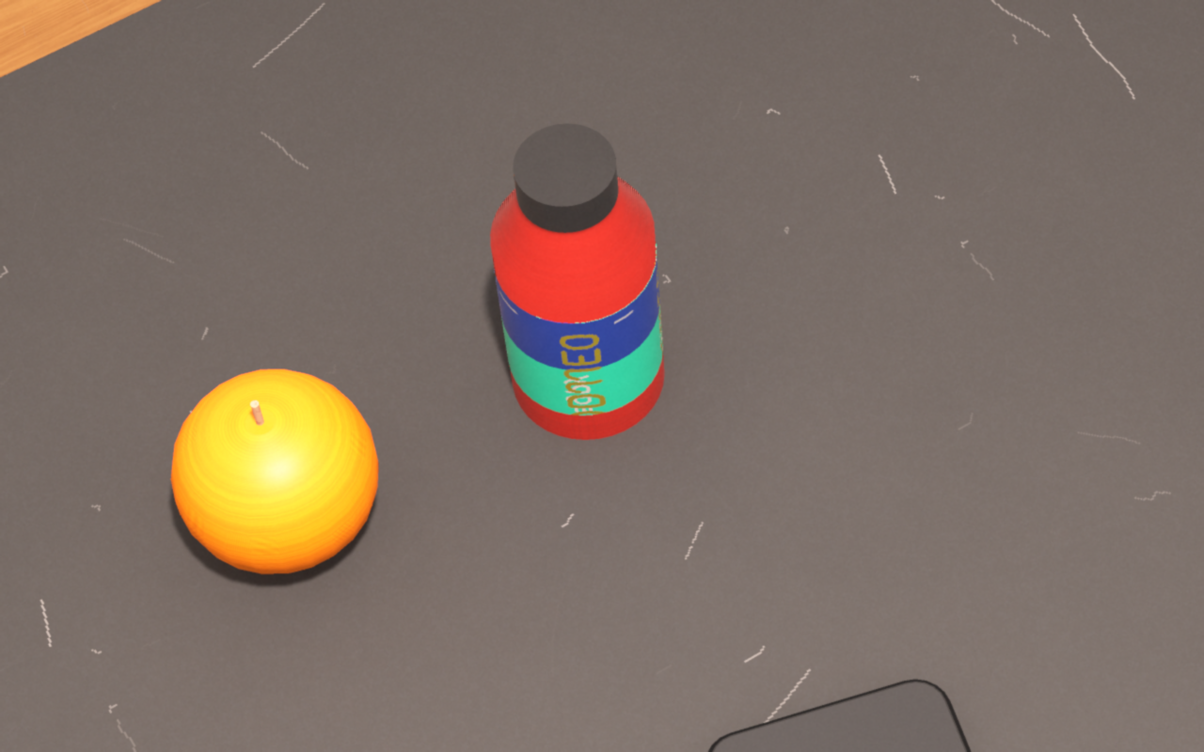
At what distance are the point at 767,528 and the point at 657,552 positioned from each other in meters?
0.035

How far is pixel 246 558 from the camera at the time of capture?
0.829 m

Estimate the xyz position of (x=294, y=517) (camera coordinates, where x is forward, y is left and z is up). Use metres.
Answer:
(0.819, 0.091, -0.042)

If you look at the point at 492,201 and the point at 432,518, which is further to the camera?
the point at 492,201

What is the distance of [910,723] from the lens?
81.1 centimetres

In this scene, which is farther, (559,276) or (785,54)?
(785,54)

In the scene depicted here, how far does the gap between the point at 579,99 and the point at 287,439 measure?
0.647ft

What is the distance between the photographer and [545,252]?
80.7cm

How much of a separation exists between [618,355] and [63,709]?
0.657 feet

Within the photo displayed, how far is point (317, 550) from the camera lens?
83.1 cm

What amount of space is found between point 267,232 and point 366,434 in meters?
0.120

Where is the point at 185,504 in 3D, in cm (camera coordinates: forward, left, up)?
(82.9, 12.5, -3.9)

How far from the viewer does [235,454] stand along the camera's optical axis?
2.683 ft

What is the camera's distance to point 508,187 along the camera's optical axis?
0.936 meters

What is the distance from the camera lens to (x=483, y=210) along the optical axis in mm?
931

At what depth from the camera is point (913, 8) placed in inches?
38.09
